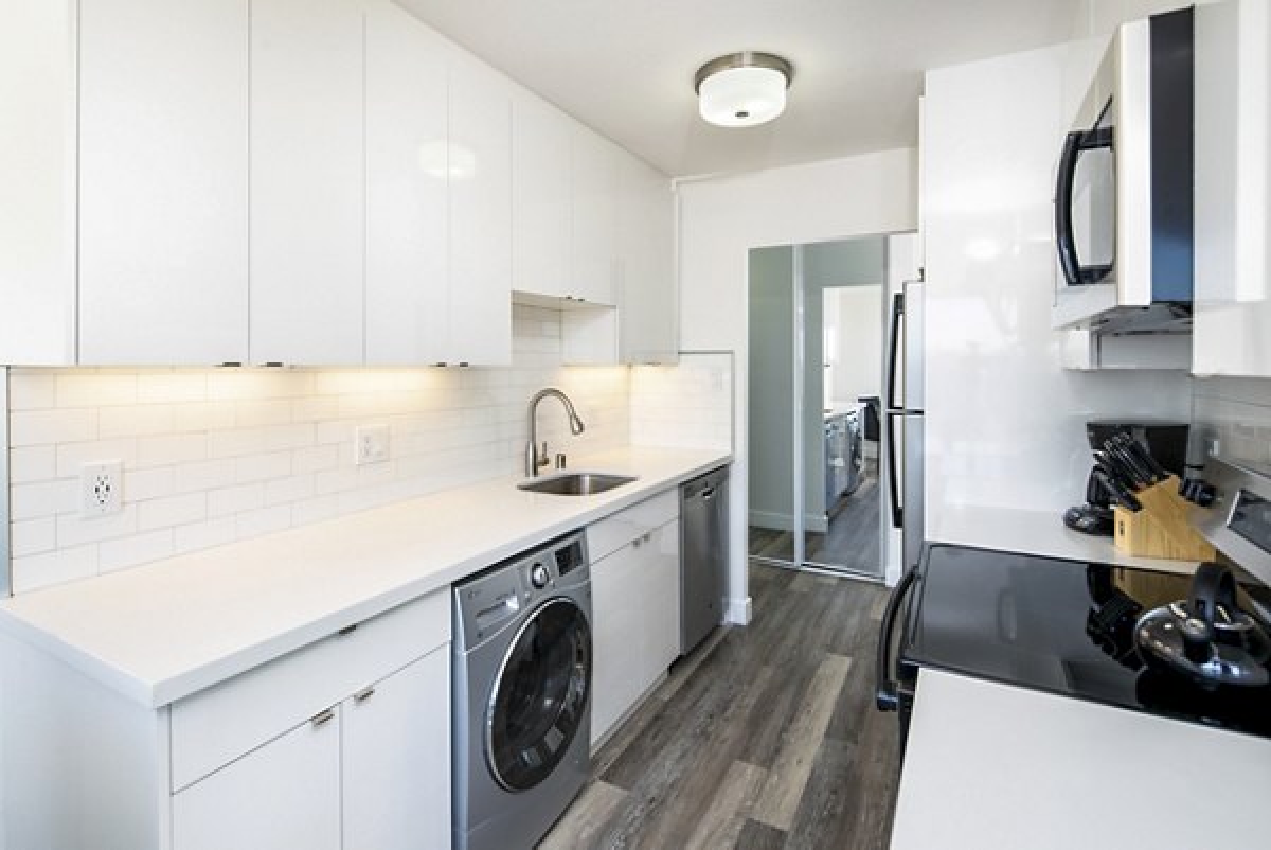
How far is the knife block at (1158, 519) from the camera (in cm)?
157.2
